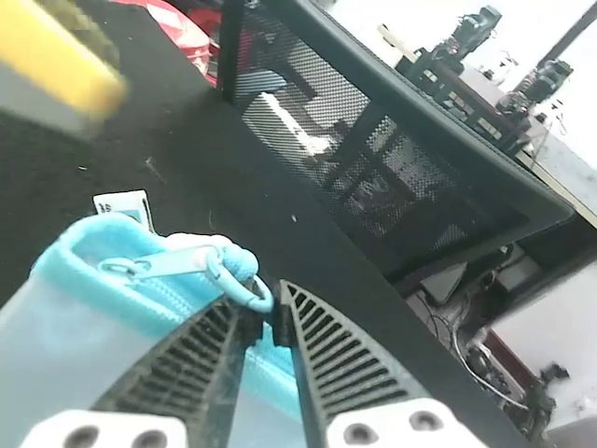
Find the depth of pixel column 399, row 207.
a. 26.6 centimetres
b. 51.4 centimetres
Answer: b. 51.4 centimetres
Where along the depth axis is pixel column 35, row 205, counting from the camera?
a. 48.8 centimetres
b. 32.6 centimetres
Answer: b. 32.6 centimetres
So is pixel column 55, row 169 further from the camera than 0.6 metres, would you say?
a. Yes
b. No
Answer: b. No
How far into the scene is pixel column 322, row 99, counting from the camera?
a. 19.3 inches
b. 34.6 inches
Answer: a. 19.3 inches
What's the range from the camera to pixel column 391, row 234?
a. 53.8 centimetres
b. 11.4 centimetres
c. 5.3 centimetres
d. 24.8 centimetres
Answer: a. 53.8 centimetres
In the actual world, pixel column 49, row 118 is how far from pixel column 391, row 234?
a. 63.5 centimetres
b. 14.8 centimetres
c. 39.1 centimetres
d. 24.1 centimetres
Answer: c. 39.1 centimetres
